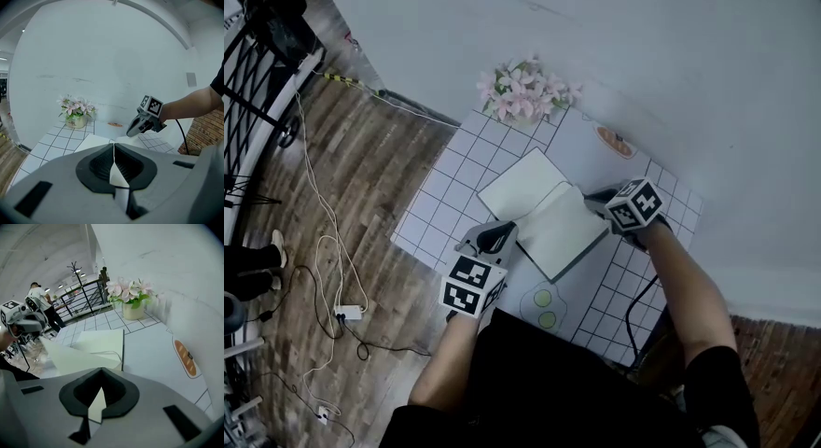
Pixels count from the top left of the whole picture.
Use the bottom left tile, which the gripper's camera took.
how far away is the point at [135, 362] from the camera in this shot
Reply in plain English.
Maybe 0.182 metres.
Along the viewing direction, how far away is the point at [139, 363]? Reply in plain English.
The camera is 0.177 metres from the point at [139, 363].
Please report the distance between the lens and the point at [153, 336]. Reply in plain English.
I'd estimate 0.230 metres.
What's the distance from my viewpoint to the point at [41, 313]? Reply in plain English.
0.145 metres from the camera.
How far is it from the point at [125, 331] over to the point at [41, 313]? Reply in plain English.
I get 0.327 metres.
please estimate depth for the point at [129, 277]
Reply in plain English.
Its depth is about 0.396 metres.
